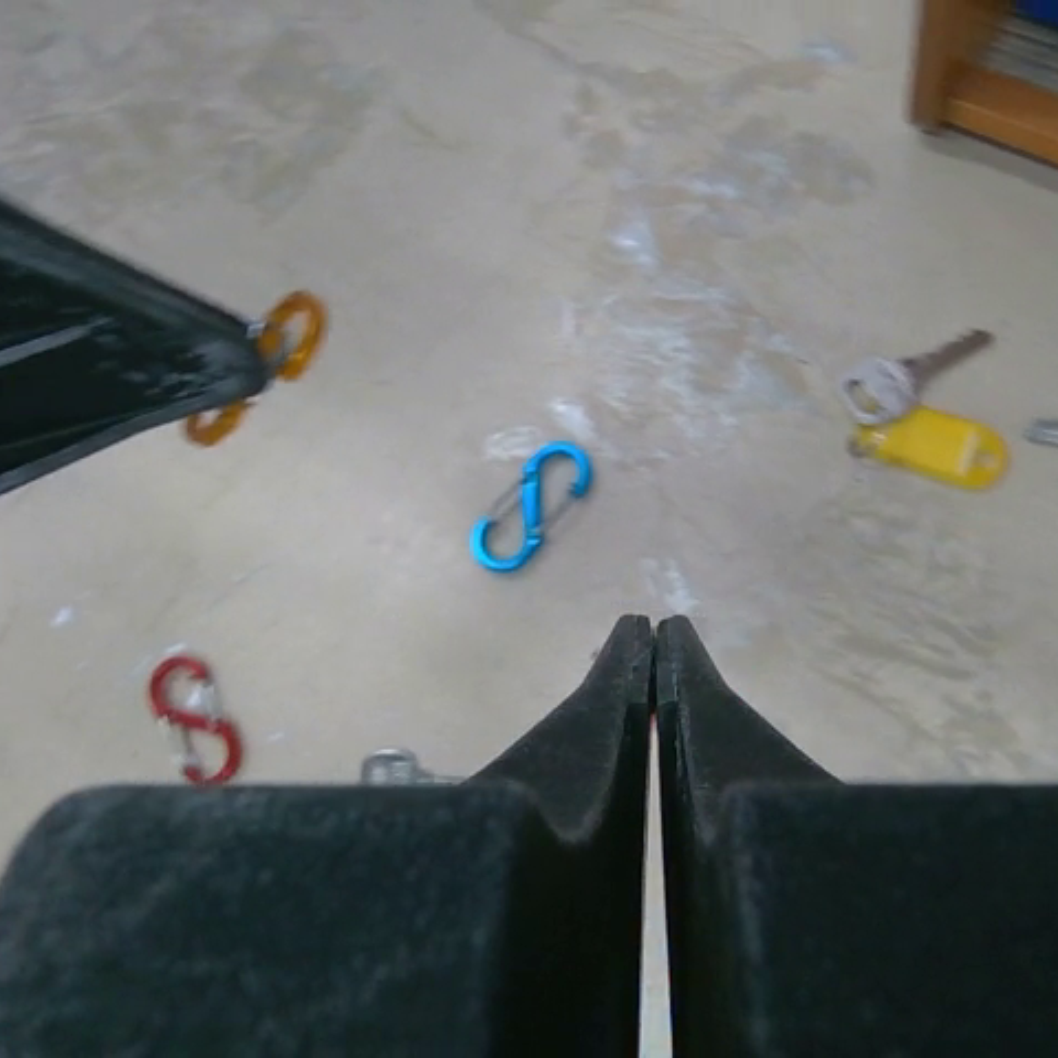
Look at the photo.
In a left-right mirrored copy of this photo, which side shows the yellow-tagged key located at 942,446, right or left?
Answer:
Left
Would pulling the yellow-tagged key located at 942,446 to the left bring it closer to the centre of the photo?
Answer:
Yes
